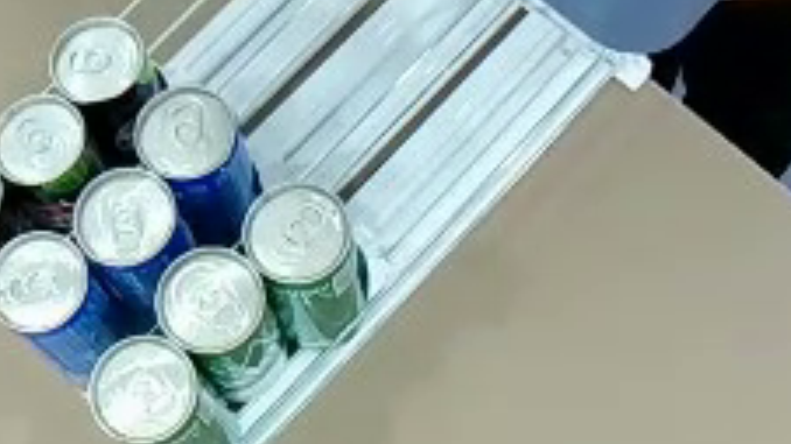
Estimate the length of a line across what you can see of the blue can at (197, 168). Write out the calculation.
True size ~ 4.3 cm
Opposite edges: (169, 188), (241, 138)
Size in pixels = sqrt((241 - 169)**2 + (188 - 138)**2) = 88 px
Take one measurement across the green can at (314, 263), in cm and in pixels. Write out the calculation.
True size ~ 4.4 cm
Opposite edges: (267, 281), (355, 248)
Size in pixels = sqrt((355 - 267)**2 + (281 - 248)**2) = 94 px
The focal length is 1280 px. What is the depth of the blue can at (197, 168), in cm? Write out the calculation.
Depth = focal length * true size / size in pixels = 1280 * 4.3 / 88 = 62.5 cm
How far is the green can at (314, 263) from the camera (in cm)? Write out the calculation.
Depth = focal length * true size / size in pixels = 1280 * 4.4 / 94 = 59.9 cm
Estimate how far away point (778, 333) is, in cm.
69.0
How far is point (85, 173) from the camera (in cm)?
66.8
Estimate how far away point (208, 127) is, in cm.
63.0
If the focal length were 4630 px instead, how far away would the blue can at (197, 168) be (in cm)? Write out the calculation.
Depth = focal length * true size / size in pixels = 4630 * 4.3 / 88 = 226.2 cm
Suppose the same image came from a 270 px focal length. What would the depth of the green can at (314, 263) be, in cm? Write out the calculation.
Depth = focal length * true size / size in pixels = 270 * 4.4 / 94 = 12.6 cm
